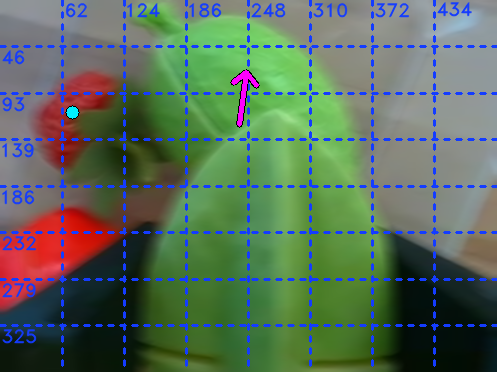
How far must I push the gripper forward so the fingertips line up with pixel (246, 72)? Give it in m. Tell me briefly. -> About 0.014 metres.
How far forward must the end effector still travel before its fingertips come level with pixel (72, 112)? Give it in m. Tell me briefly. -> Still 0.021 metres.
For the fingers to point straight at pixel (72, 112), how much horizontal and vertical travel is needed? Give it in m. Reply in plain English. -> Needs 0.050 metres left and 0.028 metres up to point at pixel (72, 112).
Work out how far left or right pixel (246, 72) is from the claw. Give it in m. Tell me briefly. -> Just about 0.003 metres left.
